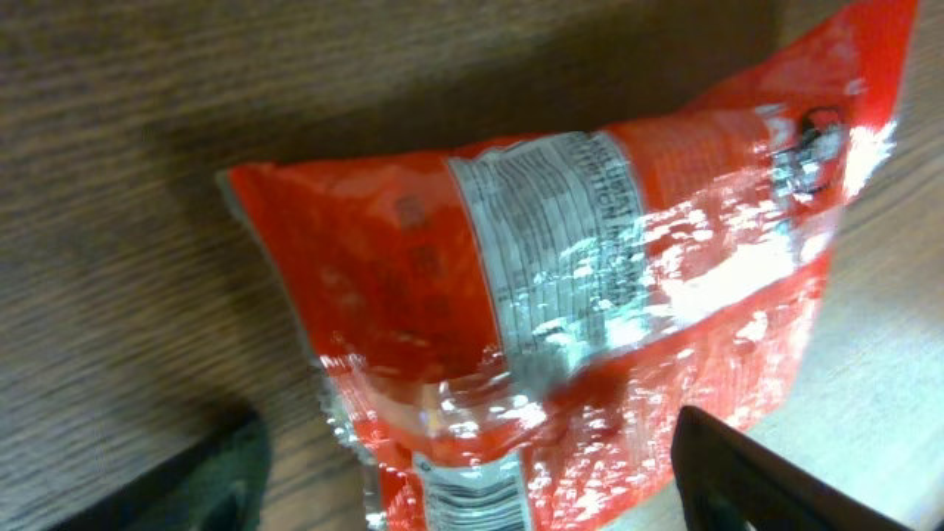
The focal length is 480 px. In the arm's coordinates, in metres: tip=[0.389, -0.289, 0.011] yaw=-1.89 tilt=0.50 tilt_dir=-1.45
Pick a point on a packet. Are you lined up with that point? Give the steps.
Packet: at (555, 285)
Going straight down, the gripper lands at: (468, 435)
Gap right in the picture ≈ 0.009 m
Gap up in the picture ≈ 0.033 m
Picture right, in the arm's axes = (cos(yaw), sin(yaw)) = (cos(-1.89), sin(-1.89)) = (-0.314, -0.949)
Picture up, in the arm's axes = (-sin(yaw), cos(yaw)) = (0.949, -0.314)
Move = gap right × picture right + gap up × picture up = 0.009 × (-0.314, -0.949) + 0.033 × (0.949, -0.314) = (0.028, -0.019) m
New position = tip + move = (0.389, -0.289) + (0.028, -0.019) = (0.417, -0.308) m
Distance to move = √(0.028² + (-0.019)²) = 0.034 m
Lined up (within 0.02 m)? 0.034 ≥ 0.02, so no
